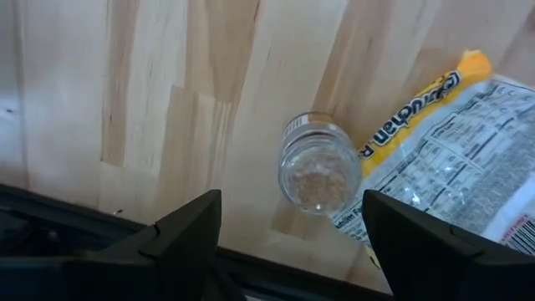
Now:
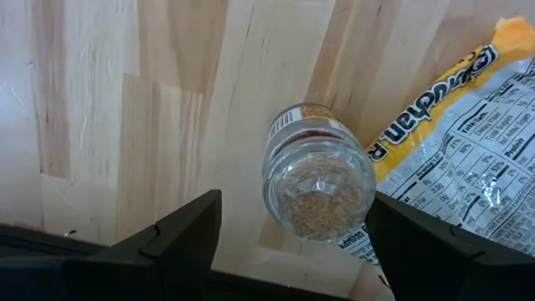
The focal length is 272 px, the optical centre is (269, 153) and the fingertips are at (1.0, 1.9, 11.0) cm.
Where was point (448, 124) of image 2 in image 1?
[424, 131]
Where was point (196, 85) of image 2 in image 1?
[227, 96]
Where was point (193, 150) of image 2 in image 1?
[221, 147]
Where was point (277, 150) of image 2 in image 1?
[289, 145]
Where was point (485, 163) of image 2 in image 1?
[450, 162]
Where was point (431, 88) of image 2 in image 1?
[410, 102]
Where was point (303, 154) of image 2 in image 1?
[307, 147]
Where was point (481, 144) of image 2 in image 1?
[447, 147]
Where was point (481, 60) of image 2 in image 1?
[449, 82]
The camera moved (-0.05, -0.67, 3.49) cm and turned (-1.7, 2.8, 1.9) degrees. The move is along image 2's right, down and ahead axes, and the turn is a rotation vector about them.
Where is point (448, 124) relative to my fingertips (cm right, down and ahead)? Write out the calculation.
Same point in image 1: (424, 131)
Lens distortion: small
With the camera's turn undone = (424, 131) rotated by (1.7, -2.8, -1.9) degrees = (406, 119)
Disparity in x = 406 - 448 = -42 px
Pixels from centre = 406 - 269 = 137 px
Depth = (focal length × move right - pixels from centre × move ahead) / disparity = (272 × (-0.05) - 137 × 3.49) / (-42) = (-13.6 - 478.13) / (-42) = -491.73 / (-42) = 11.7 cm
Right of the camera = (x - centre x) × depth / focal length = (448 - 269) × 11.7 / 272 = 7.7 cm
Down from the camera = (y - centre y) × depth / focal length = (124 - 153) × 11.7 / 272 = -1.2 cm
Offset = (right, down, depth) - fingertips = (7.7, -1.2, 11.7) - (1.0, 1.9, 11.0) = (6.7, -3.1, 0.7) cm
Between the fingers? no
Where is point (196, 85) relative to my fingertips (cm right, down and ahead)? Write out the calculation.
Same point in image 1: (227, 96)
Lens distortion: small
With the camera's turn undone = (227, 96) rotated by (1.7, -2.8, -1.9) degrees = (211, 89)
Disparity in x = 211 - 196 = 15 px
Pixels from centre = 211 - 269 = -58 px
Depth = (focal length × move right - pixels from centre × move ahead) / disparity = (272 × (-0.05) - (-58) × 3.49) / 15 = (-13.6 - (-202.42)) / 15 = 188.82 / 15 = 12.6 cm
Right of the camera = (x - centre x) × depth / focal length = (196 - 269) × 12.6 / 272 = -3.4 cm
Down from the camera = (y - centre y) × depth / focal length = (85 - 153) × 12.6 / 272 = -3.1 cm
Offset = (right, down, depth) - fingertips = (-3.4, -3.1, 12.6) - (1.0, 1.9, 11.0) = (-4.4, -5.0, 1.6) cm
Between the fingers? no
